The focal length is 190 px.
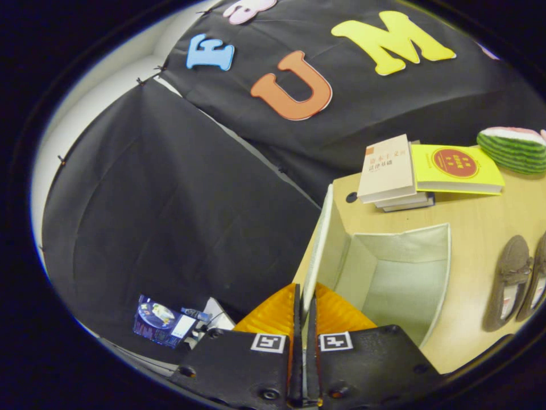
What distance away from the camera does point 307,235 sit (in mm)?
1032

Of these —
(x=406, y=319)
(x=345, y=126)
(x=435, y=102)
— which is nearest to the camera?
(x=406, y=319)

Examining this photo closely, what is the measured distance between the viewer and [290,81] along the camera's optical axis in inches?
22.40

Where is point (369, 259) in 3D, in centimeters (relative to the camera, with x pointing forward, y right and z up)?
(36.6, 21.6, -14.2)

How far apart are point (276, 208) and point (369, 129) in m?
0.625

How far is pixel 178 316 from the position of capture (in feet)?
2.233

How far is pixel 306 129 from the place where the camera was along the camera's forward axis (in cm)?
73.8

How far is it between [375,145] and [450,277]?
1.823 feet

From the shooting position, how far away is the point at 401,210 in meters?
0.463

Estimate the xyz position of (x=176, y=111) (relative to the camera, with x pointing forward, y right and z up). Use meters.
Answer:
(0.797, -0.552, 0.581)

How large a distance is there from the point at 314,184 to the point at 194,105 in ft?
2.869

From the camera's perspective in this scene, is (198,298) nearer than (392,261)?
No

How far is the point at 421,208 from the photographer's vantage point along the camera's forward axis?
411 millimetres

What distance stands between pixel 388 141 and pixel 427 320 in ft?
2.084

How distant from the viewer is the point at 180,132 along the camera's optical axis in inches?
32.40

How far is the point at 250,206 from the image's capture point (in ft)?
3.088

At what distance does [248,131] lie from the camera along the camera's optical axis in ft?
2.891

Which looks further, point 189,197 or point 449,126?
point 189,197

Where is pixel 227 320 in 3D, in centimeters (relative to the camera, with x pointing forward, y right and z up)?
(72.3, -25.2, -63.2)

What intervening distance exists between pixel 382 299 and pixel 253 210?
74.4 cm

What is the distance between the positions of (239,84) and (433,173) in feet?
2.758

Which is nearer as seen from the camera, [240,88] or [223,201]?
[240,88]

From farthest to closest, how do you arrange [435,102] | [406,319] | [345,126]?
[345,126] → [435,102] → [406,319]
